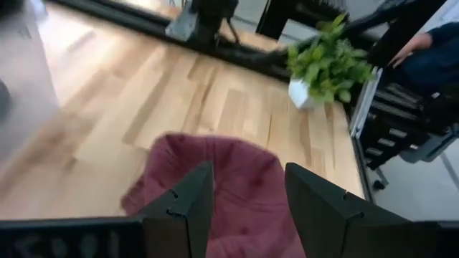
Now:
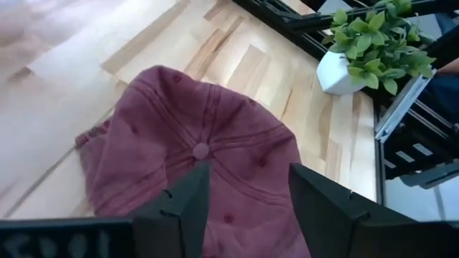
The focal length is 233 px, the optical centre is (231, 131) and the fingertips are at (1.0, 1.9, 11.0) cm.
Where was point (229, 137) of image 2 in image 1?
[229, 171]
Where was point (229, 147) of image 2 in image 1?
[231, 178]
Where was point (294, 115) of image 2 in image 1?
[277, 137]
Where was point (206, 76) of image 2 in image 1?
[200, 125]
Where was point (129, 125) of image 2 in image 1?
[157, 182]
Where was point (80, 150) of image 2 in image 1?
[126, 208]
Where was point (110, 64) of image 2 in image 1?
[128, 138]
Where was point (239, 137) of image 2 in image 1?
[236, 169]
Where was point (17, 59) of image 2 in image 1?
[65, 153]
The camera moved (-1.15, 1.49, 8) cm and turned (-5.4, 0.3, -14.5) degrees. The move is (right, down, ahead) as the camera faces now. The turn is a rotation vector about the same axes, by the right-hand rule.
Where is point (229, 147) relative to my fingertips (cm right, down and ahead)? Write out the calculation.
In image 1: (231, 178)
Lens distortion: small
Without the rotation = (231, 178) rotated by (5.4, -0.3, 14.5) degrees = (221, 154)
Disparity in x = 221 - 229 = -8 px, too small to triangulate
Depth by eye ≈ 23.8 cm
Right of the camera = (x - centre x) · depth / focal length = (229 - 231) · 23.8 / 233 = -0.2 cm
Down from the camera = (y - centre y) · depth / focal length = (147 - 131) · 23.8 / 233 = 1.6 cm
From the fingertips = (right, down, depth) - fingertips = (-0.2, 1.6, 23.8) - (1.0, 1.9, 11.0) = (-1.2, -0.3, 12.8) cm
Between the fingers? no
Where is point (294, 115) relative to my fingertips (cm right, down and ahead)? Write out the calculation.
In image 1: (277, 137)
Lens distortion: small
Without the rotation = (277, 137) rotated by (5.4, -0.3, 14.5) degrees = (276, 126)
Disparity in x = 276 - 294 = -18 px
Pixels from centre = 276 - 231 = 45 px
Depth = (focal length · move right - pixels from centre · move ahead) / disparity = (233 · (-1.15) - 45 · 8) / (-18) = (-267.95 - 360) / (-18) = -627.95 / (-18) = 34.9 cm
Right of the camera = (x - centre x) · depth / focal length = (294 - 231) · 34.9 / 233 = 9.4 cm
Down from the camera = (y - centre y) · depth / focal length = (115 - 131) · 34.9 / 233 = -2.4 cm
From the fingertips = (right, down, depth) - fingertips = (9.4, -2.4, 34.9) - (1.0, 1.9, 11.0) = (8.4, -4.3, 23.9) cm
Between the fingers? no
